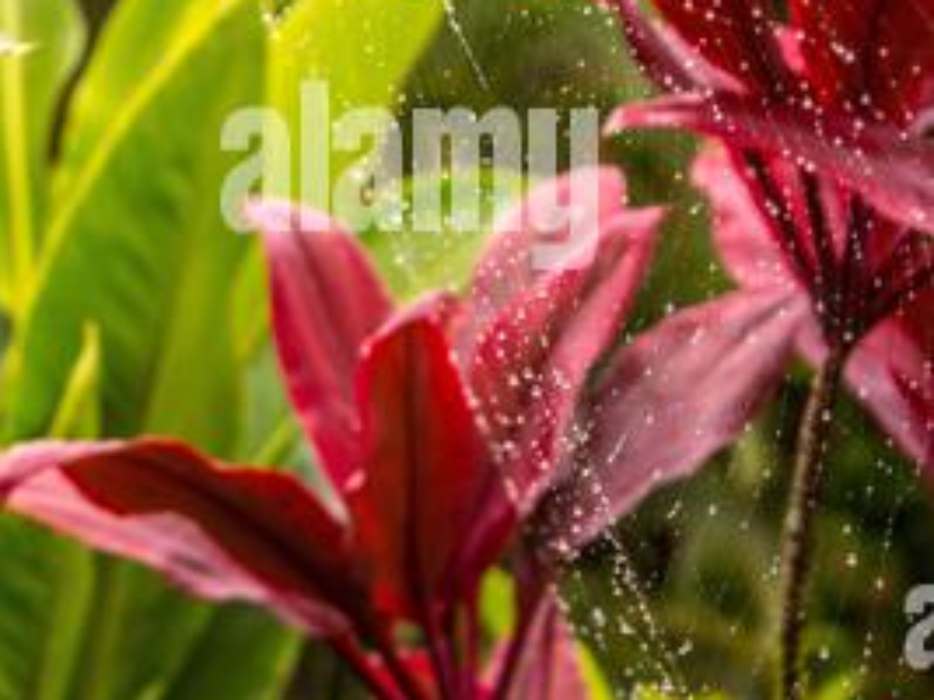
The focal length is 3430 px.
I need the width of the red leaf at x=550, y=316. Report lengths in metres.

About 0.05 m.

